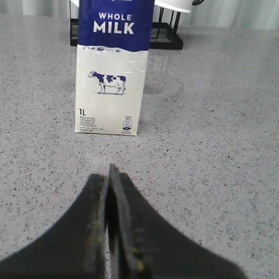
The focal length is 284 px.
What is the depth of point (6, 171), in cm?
28.4
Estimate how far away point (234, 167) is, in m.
0.312
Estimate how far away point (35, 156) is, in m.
0.304
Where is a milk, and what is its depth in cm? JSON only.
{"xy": [110, 70], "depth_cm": 28.6}
